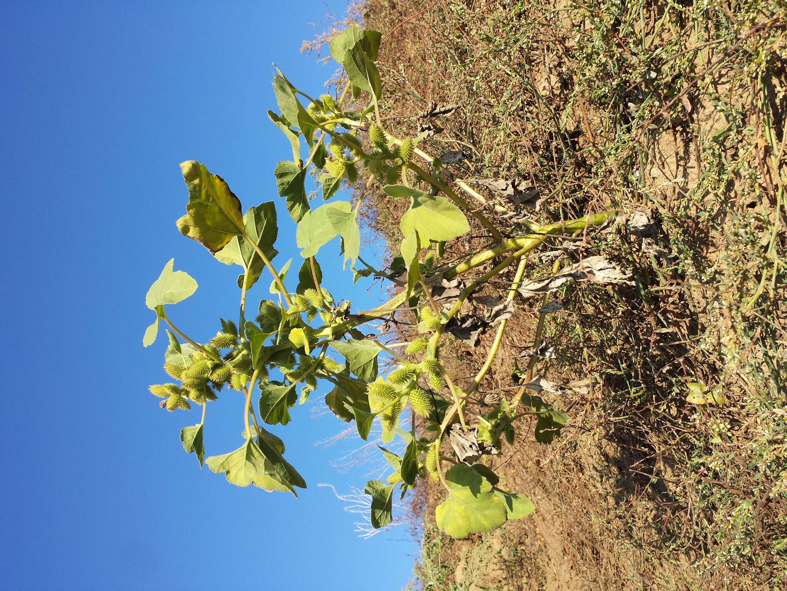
(1) Whats the length of the cluster of burs at [239, 358]
Use mm. Use a full sentence.
Solution: In the real world, the longest dimension of the cluster of burs at [239, 358] is about 153 mm.
(2) What is the real-world size of the green leaf at [209, 208] at its longest in mm? Use a full sentence.
Solution: Measured along its longest side, the green leaf at [209, 208] is about 74 mm.
(3) What's the distance from my viewpoint to the cluster of burs at [239, 358] in mm? Use a full sentence.
Solution: Along the camera's viewing axis, the cluster of burs at [239, 358] is 488 mm out.
(4) Would you mind estimating how wide the cocklebur plant at [332, 326] is in mm? Use a full sentence.
Solution: The estimated width of the cocklebur plant at [332, 326] is 400 mm.
